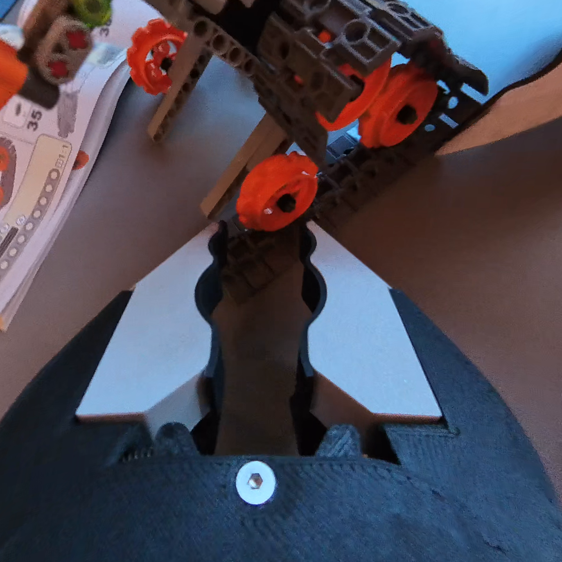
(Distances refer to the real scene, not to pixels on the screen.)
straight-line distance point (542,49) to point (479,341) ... 15.5 centimeters
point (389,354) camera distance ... 7.8 centimeters
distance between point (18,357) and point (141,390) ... 14.0 centimeters
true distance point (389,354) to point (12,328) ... 18.6 centimeters
